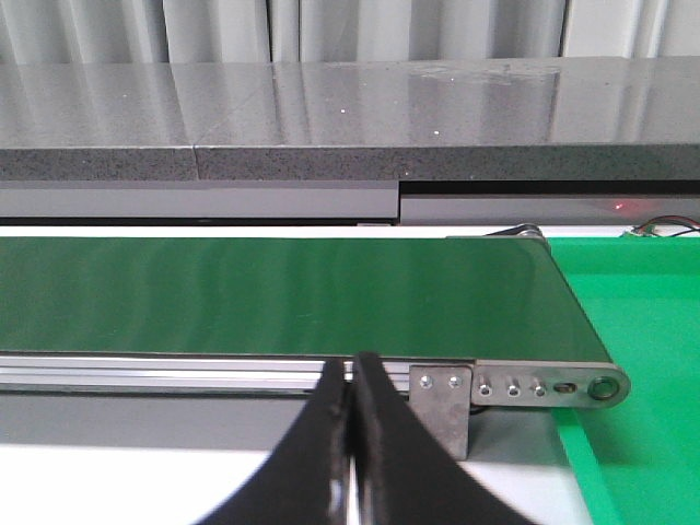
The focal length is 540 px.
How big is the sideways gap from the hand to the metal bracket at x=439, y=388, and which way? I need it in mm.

47 mm to the right

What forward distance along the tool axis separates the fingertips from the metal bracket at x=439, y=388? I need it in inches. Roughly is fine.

6 in

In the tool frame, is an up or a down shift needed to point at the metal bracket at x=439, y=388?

down

